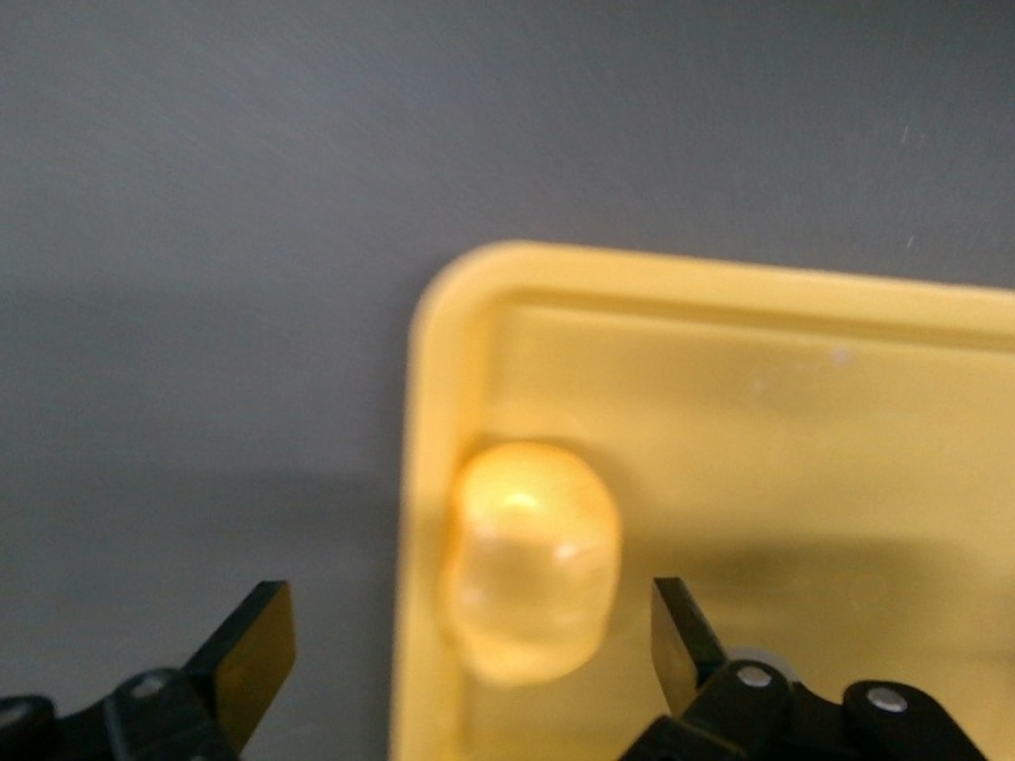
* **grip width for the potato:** 6 cm
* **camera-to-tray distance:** 23 cm
